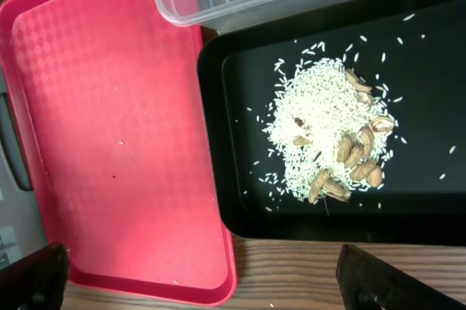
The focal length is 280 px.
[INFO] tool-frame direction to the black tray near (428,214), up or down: down
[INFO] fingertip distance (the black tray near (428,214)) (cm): 24.2
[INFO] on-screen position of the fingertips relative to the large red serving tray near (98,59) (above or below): below
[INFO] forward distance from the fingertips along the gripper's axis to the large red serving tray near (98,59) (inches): 11.1
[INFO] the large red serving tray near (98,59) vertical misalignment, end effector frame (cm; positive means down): -3.5
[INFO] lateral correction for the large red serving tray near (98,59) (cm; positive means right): -12.8
